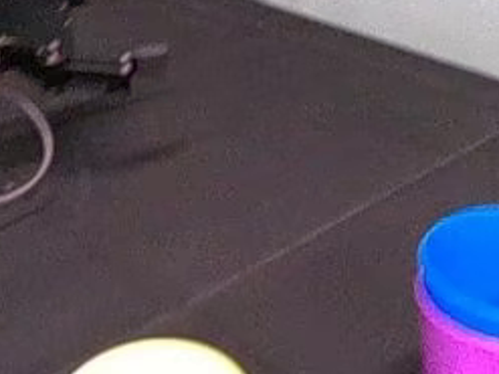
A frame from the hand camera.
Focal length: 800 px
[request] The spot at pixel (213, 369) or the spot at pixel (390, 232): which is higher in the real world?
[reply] The spot at pixel (213, 369) is higher.
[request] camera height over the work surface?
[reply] It's 26.3 centimetres up.
